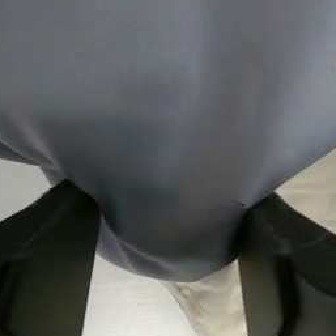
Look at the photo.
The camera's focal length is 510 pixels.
I'd like the distance from the camera to the point at (29, 245). In meters, please. Answer in a sentence.
Answer: The z-distance from the camera to the point at (29, 245) is 0.091 m.
What's the distance from my viewpoint to the point at (79, 190), in meters? Answer in a sentence.
Answer: The distance between the lens and the point at (79, 190) is 0.128 m.
Based on this photo, what's the distance between the point at (67, 19) and the point at (79, 190), in meters? Answer in a sentence.
Answer: A straight line from the point at (67, 19) to the point at (79, 190) would be 0.047 m long.
Need depth of the point at (293, 327) from the camera. In meters, please. Answer in a sentence.
Answer: Along the camera's viewing axis, the point at (293, 327) is 0.072 m out.
Estimate the distance from the camera to the point at (301, 13). In meters, please. Answer in a sentence.
Answer: Along the camera's viewing axis, the point at (301, 13) is 0.143 m out.
In this picture, how far from the camera is the point at (182, 108), in meters? Tell me briefly.
Answer: The point at (182, 108) is at a depth of 0.135 m.
Which is nearest the camera out of the point at (67, 19) and the point at (102, 335)? Answer in a sentence.
Answer: Of the point at (67, 19) and the point at (102, 335), the lower depth value goes to the point at (67, 19).
